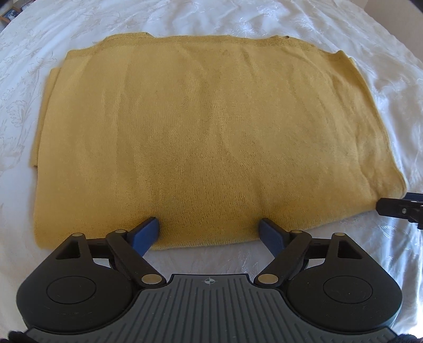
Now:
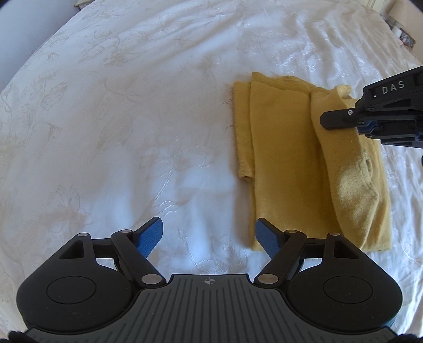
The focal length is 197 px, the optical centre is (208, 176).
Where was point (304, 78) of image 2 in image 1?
[135, 31]
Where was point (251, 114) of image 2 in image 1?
[52, 96]
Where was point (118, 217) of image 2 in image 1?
out of view
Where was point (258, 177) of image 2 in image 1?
[43, 162]
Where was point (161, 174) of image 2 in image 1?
out of view
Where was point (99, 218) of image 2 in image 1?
out of view
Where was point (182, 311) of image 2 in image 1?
on the gripper
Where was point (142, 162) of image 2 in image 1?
out of view
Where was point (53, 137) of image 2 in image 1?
out of view
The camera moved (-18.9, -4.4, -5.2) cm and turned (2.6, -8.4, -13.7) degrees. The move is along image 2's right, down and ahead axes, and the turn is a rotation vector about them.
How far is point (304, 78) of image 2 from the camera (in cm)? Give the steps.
In image 1: (135, 31)
Lens distortion: too large to triangulate
Estimated depth ≈ 28.2 cm
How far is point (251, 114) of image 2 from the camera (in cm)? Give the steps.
In image 1: (52, 96)
Lens distortion: too large to triangulate
Estimated depth ≈ 24.5 cm
